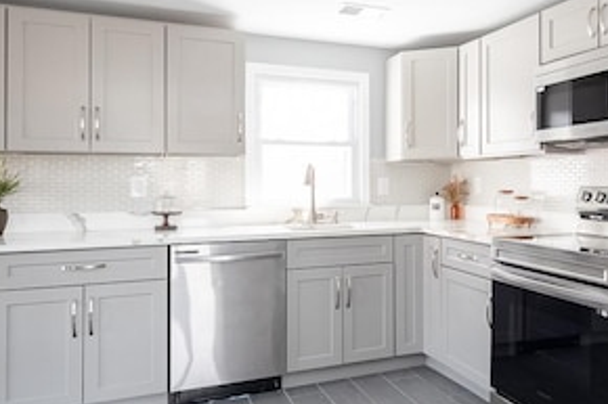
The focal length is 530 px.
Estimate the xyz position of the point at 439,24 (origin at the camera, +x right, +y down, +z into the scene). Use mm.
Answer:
(921, -1198, 3430)

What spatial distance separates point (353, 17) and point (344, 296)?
176 centimetres

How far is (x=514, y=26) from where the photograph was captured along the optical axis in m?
2.99

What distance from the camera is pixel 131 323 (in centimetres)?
303

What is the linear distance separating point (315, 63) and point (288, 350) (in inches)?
80.1

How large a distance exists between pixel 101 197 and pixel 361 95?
6.41ft

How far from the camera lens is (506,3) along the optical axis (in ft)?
9.74

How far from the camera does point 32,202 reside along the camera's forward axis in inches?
135

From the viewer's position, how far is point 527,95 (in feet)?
9.51

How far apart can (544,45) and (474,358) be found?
179 cm

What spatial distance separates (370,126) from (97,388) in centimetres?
245

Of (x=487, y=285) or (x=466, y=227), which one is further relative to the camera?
(x=466, y=227)

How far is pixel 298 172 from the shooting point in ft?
13.0

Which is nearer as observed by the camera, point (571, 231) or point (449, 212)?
point (571, 231)

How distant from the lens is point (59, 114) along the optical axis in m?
3.19

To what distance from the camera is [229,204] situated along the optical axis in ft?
12.4

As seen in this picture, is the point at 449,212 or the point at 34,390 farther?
the point at 449,212

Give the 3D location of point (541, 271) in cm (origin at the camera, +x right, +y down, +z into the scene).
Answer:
(110, 32, 236)

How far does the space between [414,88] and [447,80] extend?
245 millimetres

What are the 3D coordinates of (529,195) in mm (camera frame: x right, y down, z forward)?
(1496, -45, 3353)

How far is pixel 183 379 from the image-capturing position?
310 cm
